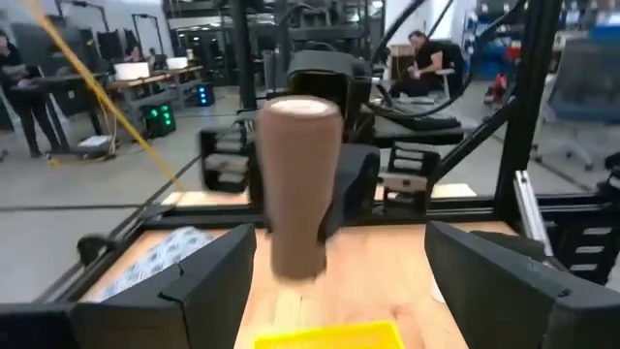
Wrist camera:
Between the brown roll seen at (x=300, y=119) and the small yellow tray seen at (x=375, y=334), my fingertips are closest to the brown roll.
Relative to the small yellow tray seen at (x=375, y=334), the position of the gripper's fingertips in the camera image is higher.
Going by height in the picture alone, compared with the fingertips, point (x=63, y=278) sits lower.
